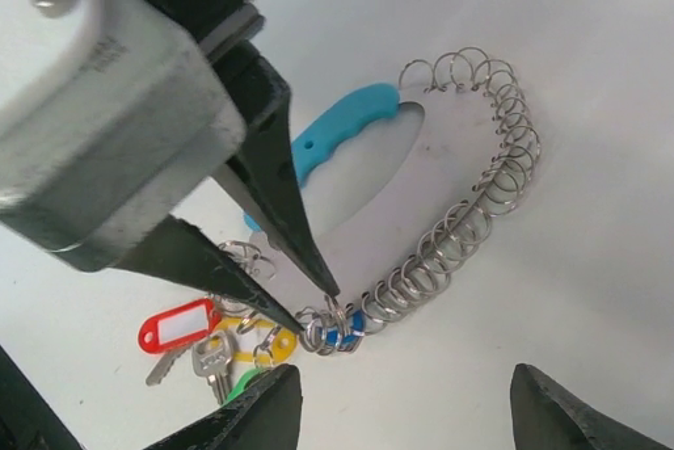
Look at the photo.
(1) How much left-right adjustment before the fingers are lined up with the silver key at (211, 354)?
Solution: 10.1 cm to the left.
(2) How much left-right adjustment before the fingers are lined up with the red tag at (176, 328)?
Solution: 12.4 cm to the left.
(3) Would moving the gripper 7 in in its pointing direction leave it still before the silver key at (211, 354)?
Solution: No.
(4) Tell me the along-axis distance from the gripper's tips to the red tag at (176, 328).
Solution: About 10.3 cm.
